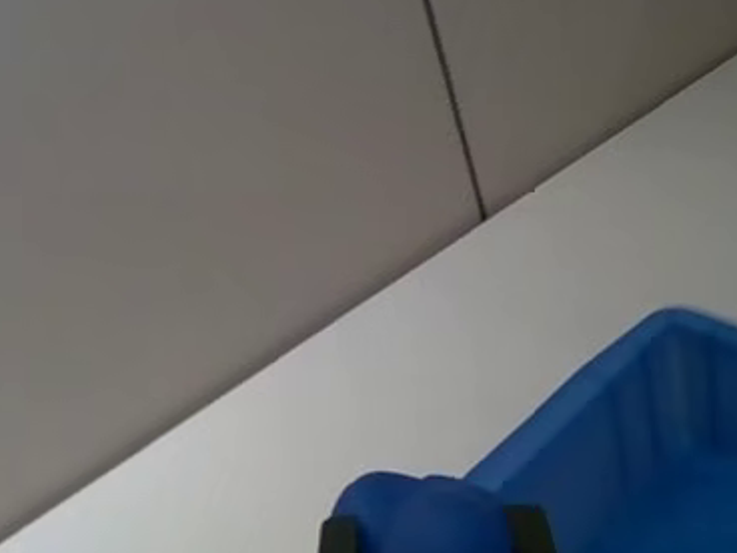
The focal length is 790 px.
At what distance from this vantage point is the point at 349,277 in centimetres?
53.9

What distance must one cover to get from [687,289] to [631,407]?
0.158 metres

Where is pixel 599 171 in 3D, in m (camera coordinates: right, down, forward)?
(0.176, -0.080, 0.593)

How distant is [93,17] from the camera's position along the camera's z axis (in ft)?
1.319

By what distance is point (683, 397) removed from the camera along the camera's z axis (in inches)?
13.16

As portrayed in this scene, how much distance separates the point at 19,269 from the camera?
41.7 centimetres

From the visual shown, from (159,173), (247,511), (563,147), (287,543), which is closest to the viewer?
(287,543)

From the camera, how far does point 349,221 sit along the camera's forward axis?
0.526 metres

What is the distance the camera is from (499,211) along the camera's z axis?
599 millimetres

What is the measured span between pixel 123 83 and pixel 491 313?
9.77 inches

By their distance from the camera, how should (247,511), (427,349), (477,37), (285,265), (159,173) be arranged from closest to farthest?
(247,511) < (159,173) < (427,349) < (285,265) < (477,37)

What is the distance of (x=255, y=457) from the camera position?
437 millimetres

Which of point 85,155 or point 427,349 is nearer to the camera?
point 85,155

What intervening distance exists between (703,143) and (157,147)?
1.295ft

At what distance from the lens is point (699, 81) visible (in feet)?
2.196

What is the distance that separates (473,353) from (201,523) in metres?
0.175

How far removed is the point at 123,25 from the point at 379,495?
32.5 centimetres

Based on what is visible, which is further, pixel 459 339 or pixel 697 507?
pixel 459 339

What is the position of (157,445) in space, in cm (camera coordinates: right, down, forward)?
(-12.3, 9.9, 46.9)

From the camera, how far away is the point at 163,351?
0.476 m

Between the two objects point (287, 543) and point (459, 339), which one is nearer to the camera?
point (287, 543)

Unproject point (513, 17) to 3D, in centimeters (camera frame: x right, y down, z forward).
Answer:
(10.3, -18.3, 55.1)

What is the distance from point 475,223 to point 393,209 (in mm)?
80
